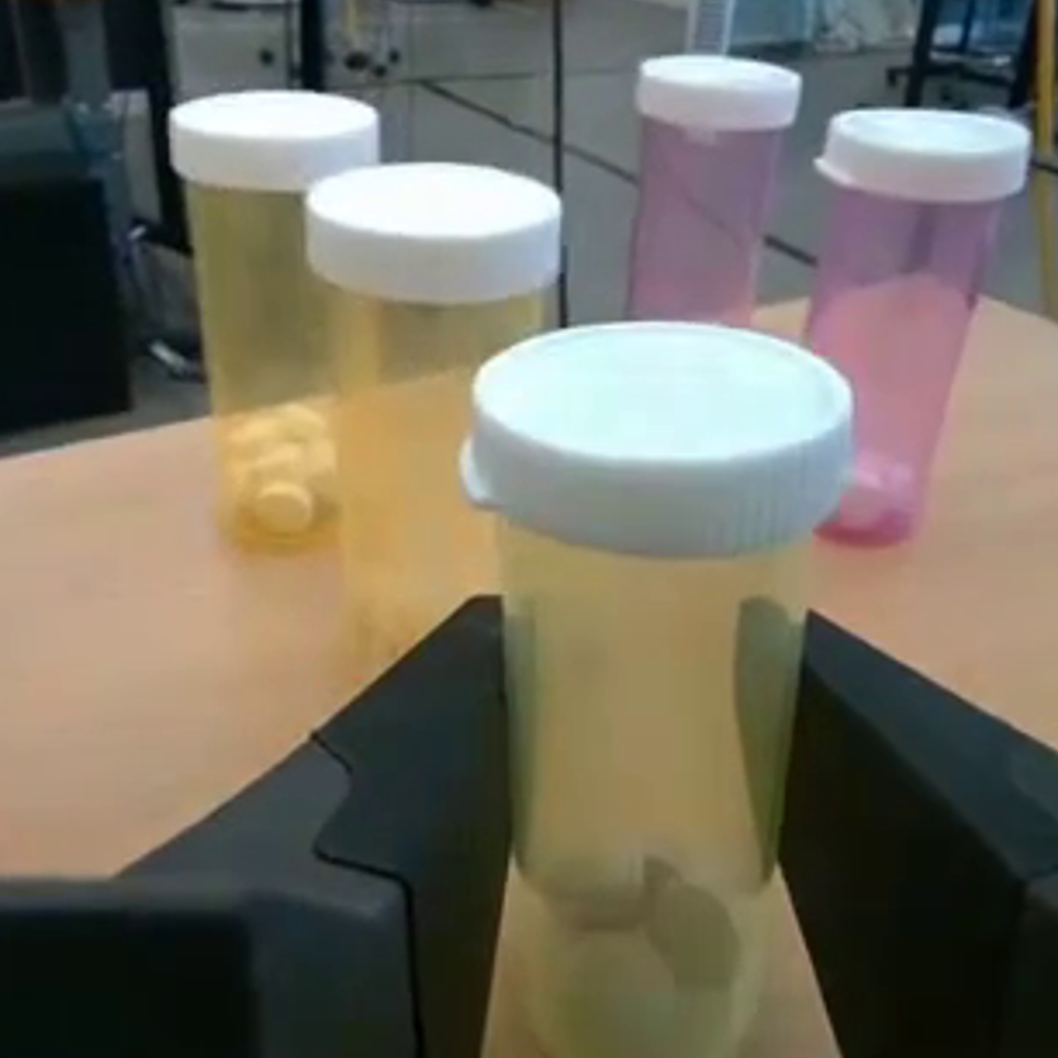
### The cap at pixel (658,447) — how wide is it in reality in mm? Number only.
26

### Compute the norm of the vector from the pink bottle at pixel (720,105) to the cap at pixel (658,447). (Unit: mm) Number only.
122

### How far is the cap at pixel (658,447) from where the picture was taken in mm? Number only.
75

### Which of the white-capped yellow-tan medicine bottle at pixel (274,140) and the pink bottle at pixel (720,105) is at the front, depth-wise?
white-capped yellow-tan medicine bottle

